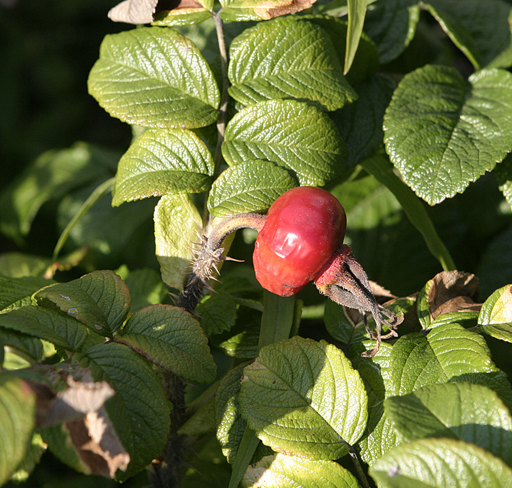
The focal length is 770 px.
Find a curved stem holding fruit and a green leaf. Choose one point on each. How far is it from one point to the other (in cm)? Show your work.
Curved stem holding fruit: at (213, 255), depth ≈ 17.9 cm
Green leaf: at (132, 401), depth ≈ 15.8 cm
Offset in the image plane ≈ 3.3 cm
Depth offset = 17.9 - 15.8 = 2.1 cm
Straight-line distance = √(offset in the image plane² + depth offset²) = √(3.3² + 2.1²) = 3.9 cm
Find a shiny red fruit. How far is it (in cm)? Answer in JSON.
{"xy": [297, 240], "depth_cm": 16.3}
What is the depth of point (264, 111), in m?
0.187
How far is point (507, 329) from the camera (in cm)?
16.9
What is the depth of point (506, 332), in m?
0.168
